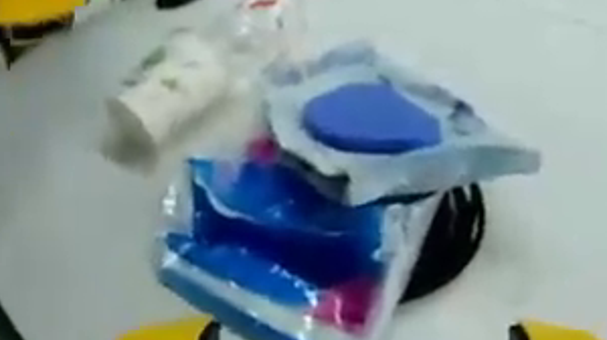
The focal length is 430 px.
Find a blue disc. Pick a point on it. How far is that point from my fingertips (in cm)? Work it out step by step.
Where the fingertips would meet: at (391, 297), depth ≈ 12.8 cm
Blue disc: at (363, 118), depth ≈ 26.0 cm
Forward = object depth - fingertip depth = 26.0 - 12.8 = 13.2 cm
Right of the fingertips ≈ -0.7 cm
Down from the fingertips ≈ -5.8 cm
Distance = sqrt(forward^2 + right^2 + down^2) = sqrt(13.2^2 + (-0.7)^2 + (-5.8)^2) = 14.4 cm
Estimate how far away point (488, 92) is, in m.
0.343
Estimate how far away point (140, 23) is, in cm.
49.3
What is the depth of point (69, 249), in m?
0.219
